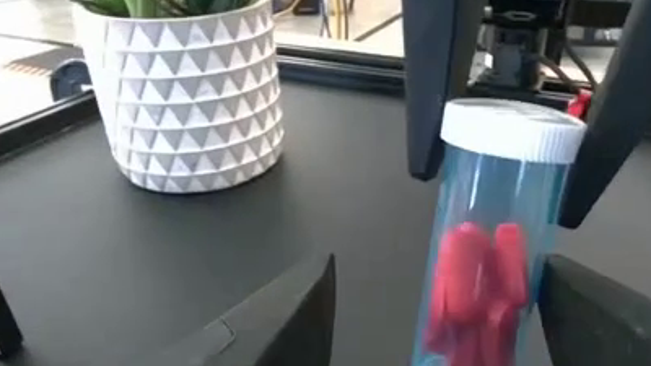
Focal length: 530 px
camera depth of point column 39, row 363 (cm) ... 27.0
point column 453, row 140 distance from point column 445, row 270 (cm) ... 2.6
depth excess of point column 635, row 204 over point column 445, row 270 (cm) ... 25.2
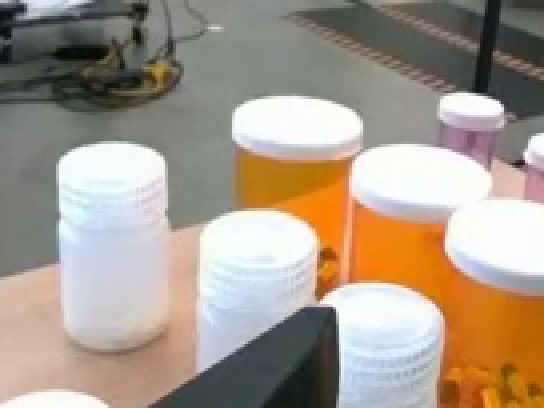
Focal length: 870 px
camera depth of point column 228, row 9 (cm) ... 311.9
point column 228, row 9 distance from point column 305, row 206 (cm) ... 286.5
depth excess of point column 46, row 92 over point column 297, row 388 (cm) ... 258.8
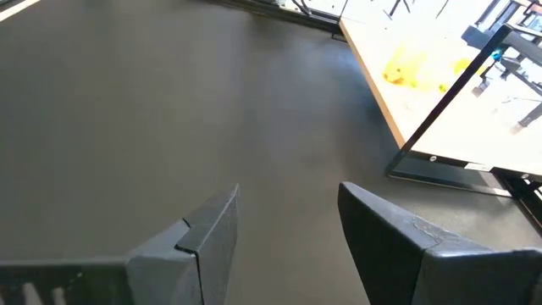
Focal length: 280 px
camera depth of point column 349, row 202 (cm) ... 9.5
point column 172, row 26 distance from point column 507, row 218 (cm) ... 55.0
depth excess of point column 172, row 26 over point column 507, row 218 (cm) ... 13.1
